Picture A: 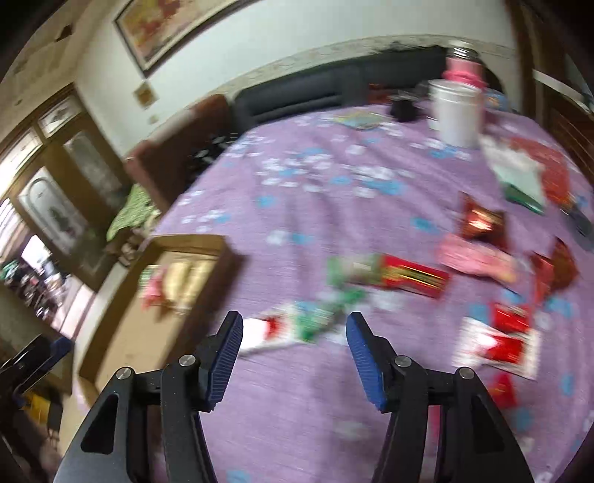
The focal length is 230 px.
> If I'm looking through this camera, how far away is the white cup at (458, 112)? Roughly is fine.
9 in
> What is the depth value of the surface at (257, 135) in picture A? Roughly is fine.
24 in
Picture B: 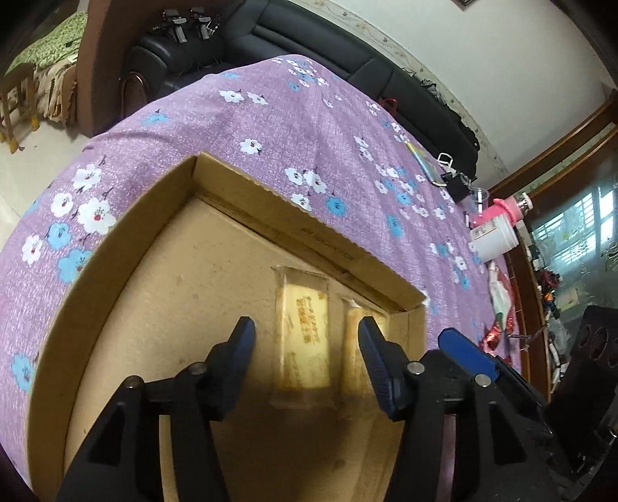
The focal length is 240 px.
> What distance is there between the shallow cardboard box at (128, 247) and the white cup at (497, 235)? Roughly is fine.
23 in
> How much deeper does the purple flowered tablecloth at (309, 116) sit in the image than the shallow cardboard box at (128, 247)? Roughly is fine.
7 in
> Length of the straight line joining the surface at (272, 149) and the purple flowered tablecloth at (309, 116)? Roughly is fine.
4 in
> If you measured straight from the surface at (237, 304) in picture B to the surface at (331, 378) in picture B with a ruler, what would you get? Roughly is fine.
3 in
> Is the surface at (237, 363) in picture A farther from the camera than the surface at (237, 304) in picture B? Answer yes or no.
yes
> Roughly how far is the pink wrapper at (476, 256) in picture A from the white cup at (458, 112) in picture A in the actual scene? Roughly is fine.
10 in
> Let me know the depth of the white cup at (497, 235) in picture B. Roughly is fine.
15 in
